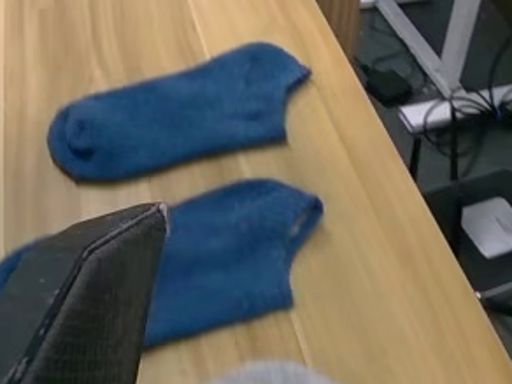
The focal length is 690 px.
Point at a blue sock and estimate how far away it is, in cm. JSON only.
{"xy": [220, 106], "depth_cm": 46.5}
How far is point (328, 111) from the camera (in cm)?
48.0
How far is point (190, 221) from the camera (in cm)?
39.2
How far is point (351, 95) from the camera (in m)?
0.494
